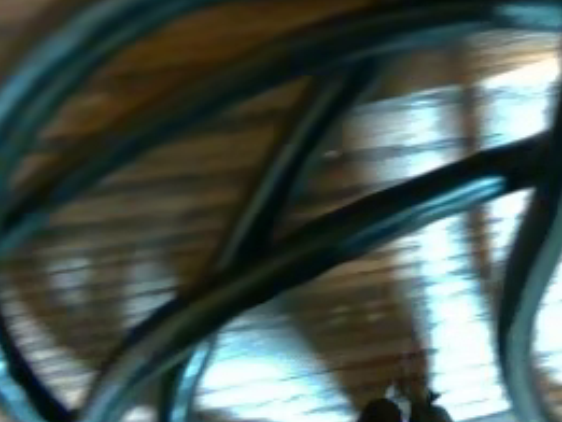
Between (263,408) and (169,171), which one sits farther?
(263,408)

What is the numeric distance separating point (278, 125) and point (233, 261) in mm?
16

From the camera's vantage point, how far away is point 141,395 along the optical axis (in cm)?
9.4

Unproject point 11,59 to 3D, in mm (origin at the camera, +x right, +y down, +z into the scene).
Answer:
(-23, -14, 67)

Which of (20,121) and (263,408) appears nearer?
(20,121)

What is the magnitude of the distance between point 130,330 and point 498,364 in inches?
1.75

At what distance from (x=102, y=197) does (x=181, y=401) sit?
29 mm

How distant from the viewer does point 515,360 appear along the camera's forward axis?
0.264ft

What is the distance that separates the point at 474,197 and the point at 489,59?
0.55 inches

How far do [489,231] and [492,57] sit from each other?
0.072 feet

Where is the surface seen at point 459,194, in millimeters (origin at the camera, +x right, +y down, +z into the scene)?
(18, -2, 70)

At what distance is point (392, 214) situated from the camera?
0.072 meters

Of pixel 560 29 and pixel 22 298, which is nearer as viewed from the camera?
pixel 560 29

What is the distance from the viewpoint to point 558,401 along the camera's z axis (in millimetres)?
97

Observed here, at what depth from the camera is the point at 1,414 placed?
0.096 m

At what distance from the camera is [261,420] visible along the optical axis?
98 mm

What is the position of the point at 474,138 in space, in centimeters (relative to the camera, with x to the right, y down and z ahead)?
(2.1, -0.8, 7.2)

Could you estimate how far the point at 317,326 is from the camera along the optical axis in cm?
8.8

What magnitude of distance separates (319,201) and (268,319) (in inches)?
0.73

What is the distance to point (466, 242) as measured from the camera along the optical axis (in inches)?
3.16

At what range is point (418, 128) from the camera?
0.234 feet
